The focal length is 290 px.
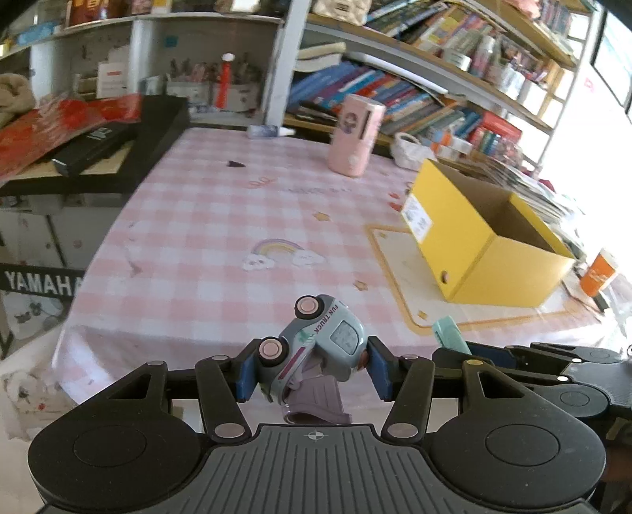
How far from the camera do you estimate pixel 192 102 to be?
0.686 meters

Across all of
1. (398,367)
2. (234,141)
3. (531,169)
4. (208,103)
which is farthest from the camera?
(531,169)

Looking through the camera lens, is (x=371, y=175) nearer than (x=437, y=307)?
No

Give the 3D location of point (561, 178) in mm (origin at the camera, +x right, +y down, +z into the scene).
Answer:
(1402, -541, 1200)

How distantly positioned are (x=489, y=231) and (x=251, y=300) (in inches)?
10.88

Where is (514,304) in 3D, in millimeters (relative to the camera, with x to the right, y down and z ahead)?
(317, 51, 397)

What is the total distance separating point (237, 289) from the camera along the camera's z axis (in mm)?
300

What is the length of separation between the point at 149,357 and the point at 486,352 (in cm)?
29.4

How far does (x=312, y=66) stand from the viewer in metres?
0.603

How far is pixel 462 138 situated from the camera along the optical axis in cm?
81.7

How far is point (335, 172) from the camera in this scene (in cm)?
58.1

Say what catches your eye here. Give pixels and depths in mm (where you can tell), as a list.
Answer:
- orange cup [598,272]
- small spray bottle [268,131]: 627 mm
- open yellow cardboard box [486,241]: 303 mm
- black keyboard [93,148]: 367 mm
- grey-blue toy truck [316,339]: 125 mm
- pink checked table [221,221]: 376 mm

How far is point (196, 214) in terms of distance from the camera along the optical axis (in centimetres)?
37.4

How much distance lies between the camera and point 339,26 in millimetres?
506

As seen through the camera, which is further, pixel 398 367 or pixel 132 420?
pixel 398 367

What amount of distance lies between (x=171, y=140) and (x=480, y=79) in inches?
33.80

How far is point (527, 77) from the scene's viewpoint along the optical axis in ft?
1.921

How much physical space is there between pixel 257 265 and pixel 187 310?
0.100 m
